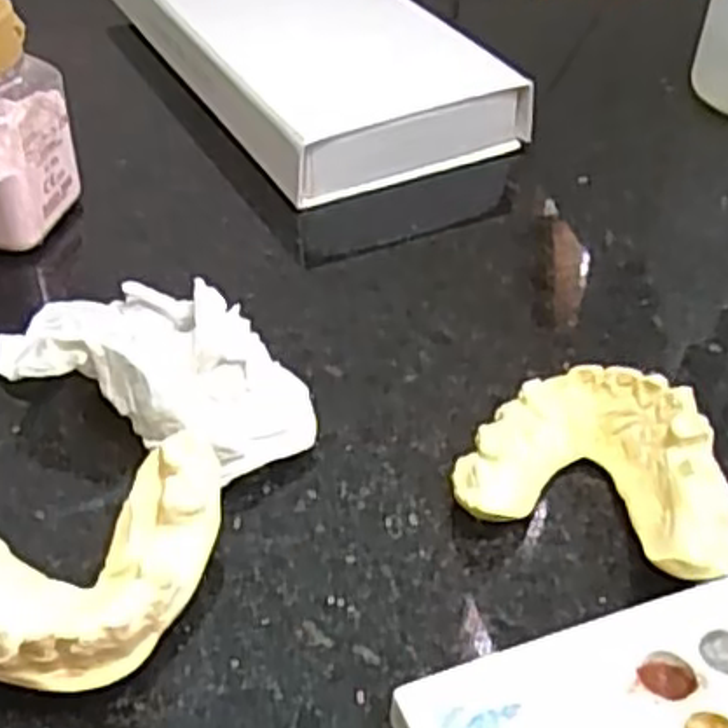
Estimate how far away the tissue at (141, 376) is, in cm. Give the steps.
Endpoints: (37, 312), (315, 443)
True size ≈ 7.9 cm
Size in pixels = sqrt((315 - 37)^2 + (443 - 312)^2) = 307 px
Focal length ≈ 1020 px
Distance = focal length * true size / size in pixels = 1020 * 7.9 / 307 = 26.2 cm
